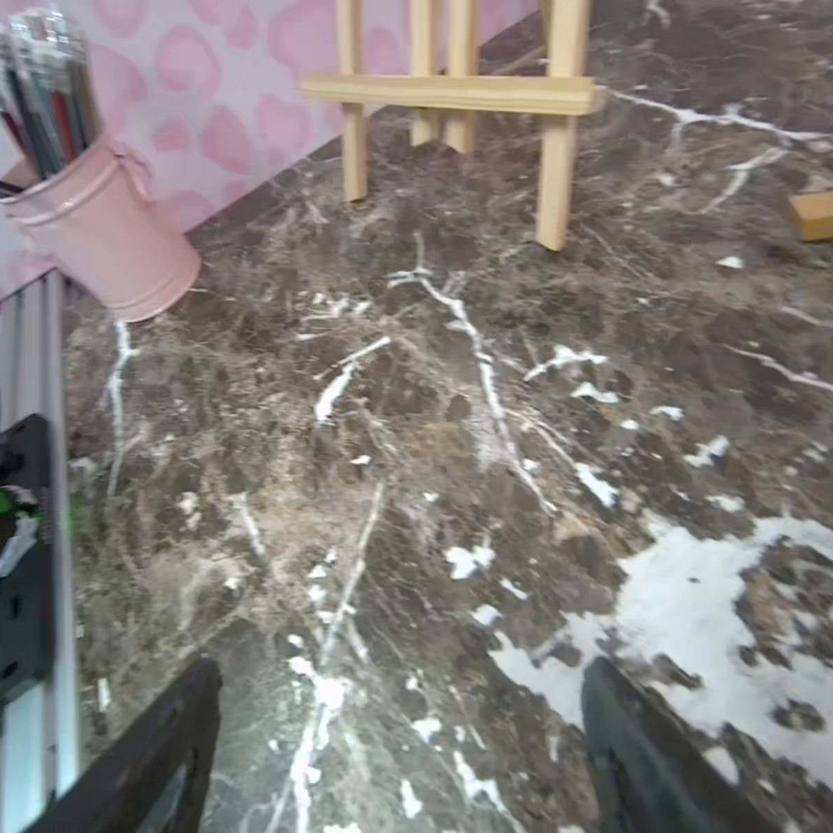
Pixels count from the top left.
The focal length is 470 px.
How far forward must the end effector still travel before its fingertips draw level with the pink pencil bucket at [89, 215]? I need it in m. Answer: It's 0.295 m.
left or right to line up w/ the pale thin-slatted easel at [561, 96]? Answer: My answer: right.
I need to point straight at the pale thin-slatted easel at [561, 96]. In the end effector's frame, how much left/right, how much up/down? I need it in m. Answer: It's 0.082 m to the right and 0.119 m up in the gripper's frame.
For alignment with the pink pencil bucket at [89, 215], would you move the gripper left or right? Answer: Left, as far as I can tell.
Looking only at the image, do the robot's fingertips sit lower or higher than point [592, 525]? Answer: In the image, the robot's fingertips appear lower than point [592, 525].
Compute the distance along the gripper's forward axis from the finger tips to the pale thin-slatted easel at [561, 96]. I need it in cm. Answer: 22.0 cm.
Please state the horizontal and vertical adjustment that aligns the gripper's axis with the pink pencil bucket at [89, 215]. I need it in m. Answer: To line the gripper up with the pink pencil bucket at [89, 215] in its own frame, it should move 0.223 m to the left and 0.060 m up.
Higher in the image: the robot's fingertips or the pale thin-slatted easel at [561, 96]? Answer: In the image, the pale thin-slatted easel at [561, 96] appears higher than the robot's fingertips.
